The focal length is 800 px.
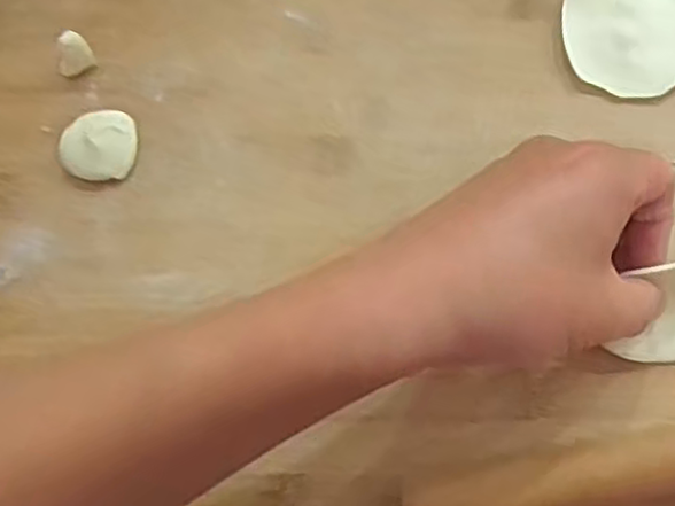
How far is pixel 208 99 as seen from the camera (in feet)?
1.356

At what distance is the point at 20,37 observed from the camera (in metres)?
0.447

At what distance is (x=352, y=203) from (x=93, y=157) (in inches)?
4.62

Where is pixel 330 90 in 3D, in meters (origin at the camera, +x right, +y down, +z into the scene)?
(-0.002, -0.080, 0.401)

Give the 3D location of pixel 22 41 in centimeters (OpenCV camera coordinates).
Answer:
(-14.8, -10.5, 44.5)

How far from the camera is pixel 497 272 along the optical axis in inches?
9.84

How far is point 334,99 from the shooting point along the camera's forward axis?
1.312ft

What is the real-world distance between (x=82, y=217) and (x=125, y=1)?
0.117m

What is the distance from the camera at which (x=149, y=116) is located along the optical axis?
414 mm

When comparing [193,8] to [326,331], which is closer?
[326,331]

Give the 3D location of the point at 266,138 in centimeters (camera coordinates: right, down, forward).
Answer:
(-3.0, -5.5, 40.1)

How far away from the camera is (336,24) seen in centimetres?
41.3

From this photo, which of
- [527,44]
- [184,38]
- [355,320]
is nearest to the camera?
[355,320]

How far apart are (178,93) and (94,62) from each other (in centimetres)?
4.5

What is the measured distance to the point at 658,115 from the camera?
357 mm

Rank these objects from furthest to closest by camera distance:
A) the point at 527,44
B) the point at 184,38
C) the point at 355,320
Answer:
the point at 184,38 > the point at 527,44 > the point at 355,320

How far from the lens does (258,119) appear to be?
0.404m

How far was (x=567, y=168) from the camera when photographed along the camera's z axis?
264 mm

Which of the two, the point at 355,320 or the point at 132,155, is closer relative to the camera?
the point at 355,320

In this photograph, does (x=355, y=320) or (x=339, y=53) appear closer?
(x=355, y=320)

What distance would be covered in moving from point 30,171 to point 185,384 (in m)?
0.216

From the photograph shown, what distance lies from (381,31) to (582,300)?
206 millimetres

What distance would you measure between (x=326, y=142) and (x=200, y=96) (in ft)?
0.216
